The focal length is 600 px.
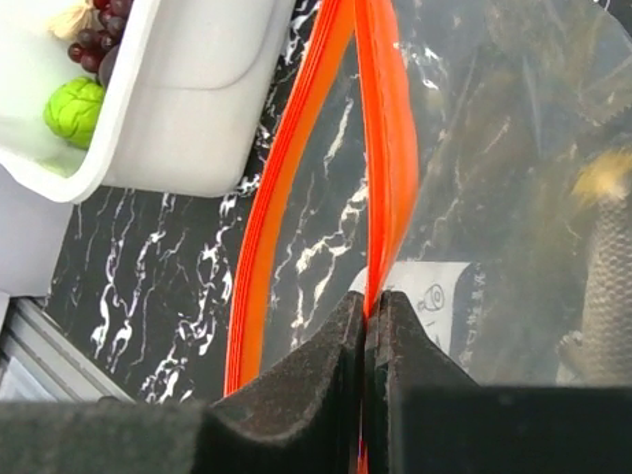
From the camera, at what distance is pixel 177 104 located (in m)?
0.454

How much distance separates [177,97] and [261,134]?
9.0 cm

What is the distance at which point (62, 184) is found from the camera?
0.427 m

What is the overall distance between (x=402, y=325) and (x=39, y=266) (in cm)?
70.6

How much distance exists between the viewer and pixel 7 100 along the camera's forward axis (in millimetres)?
630

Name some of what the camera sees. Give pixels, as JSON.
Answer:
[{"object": "red-orange zipper", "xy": [384, 125]}, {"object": "grey scaly fish", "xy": [625, 282]}]

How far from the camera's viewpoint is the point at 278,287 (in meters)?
0.484

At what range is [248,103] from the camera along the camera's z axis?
0.504 m

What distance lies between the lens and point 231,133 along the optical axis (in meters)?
0.506

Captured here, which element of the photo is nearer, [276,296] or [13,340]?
[276,296]

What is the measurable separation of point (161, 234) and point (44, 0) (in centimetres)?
26.6

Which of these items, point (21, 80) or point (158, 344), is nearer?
point (158, 344)

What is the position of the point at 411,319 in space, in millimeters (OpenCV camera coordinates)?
(20, 17, 120)

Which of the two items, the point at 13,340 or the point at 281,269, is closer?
the point at 281,269

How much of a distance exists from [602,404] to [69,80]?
70.9 centimetres

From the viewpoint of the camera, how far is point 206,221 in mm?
553

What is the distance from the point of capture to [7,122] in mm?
621

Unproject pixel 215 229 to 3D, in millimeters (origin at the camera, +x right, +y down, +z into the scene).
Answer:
(-86, -7, 542)
